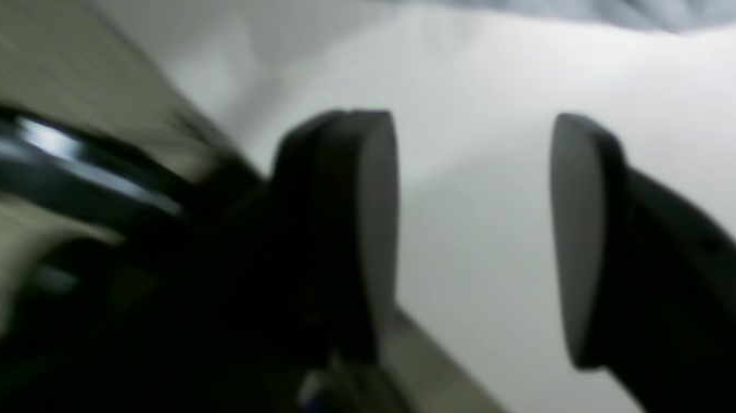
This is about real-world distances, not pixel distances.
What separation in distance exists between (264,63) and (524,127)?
3.77 inches

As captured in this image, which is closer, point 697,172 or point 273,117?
point 273,117

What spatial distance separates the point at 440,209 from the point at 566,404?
17.7 cm

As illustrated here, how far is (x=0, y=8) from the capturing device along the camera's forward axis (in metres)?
0.799

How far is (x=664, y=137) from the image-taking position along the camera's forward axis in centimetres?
24.2

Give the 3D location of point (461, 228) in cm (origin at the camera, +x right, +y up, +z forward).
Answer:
(3.6, -0.8, 22.0)

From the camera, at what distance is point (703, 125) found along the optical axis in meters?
0.250

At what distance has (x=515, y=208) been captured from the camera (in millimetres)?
227

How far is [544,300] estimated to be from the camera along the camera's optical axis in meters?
0.265

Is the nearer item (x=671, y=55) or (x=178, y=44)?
(x=178, y=44)

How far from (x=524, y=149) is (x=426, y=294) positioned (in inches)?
2.64

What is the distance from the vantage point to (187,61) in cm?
15.4

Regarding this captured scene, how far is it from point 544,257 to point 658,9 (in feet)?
0.361

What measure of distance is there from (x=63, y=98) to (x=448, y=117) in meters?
0.804

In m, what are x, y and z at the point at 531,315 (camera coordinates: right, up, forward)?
(0.076, -0.051, 0.267)

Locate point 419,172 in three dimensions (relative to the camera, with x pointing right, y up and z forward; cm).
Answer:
(1.8, 1.1, 19.9)

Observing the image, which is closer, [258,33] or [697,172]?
[258,33]

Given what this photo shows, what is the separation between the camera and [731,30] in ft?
0.745

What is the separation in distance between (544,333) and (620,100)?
0.119 m

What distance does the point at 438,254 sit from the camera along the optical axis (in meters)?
0.222

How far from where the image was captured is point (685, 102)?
0.238m
